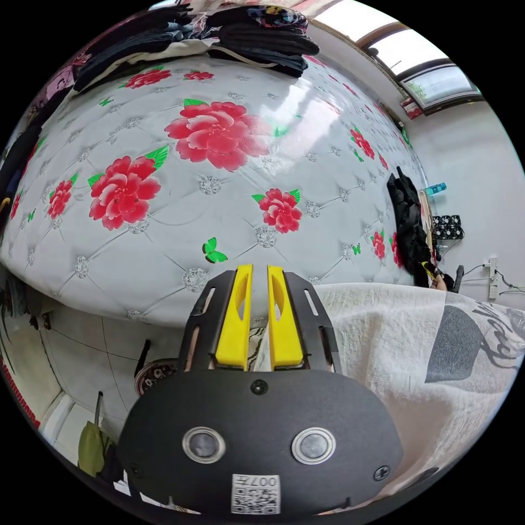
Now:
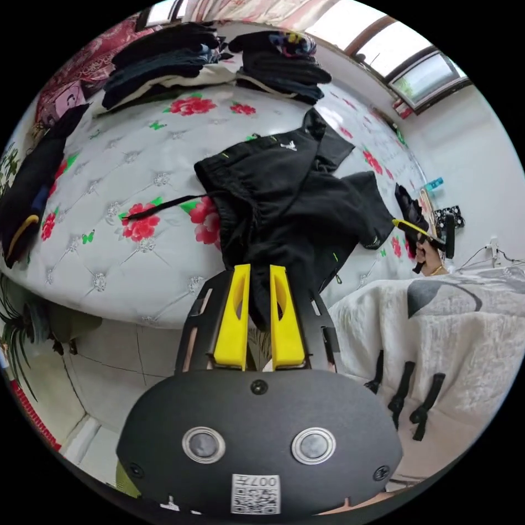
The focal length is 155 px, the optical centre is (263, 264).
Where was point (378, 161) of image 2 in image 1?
[371, 145]
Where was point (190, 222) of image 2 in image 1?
[94, 200]
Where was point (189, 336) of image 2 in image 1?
on the gripper
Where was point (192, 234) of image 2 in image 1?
[92, 213]
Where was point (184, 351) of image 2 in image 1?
on the gripper
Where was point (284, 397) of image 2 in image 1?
on the gripper
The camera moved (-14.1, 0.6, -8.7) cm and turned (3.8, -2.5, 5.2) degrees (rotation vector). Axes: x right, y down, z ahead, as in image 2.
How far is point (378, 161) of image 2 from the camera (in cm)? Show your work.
Match in image 1: (371, 145)
Lens distortion: too large to triangulate
Depth ~ 51.6 cm
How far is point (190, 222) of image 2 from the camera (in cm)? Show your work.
Match in image 1: (94, 200)
Lens distortion: too large to triangulate
Depth ~ 24.0 cm
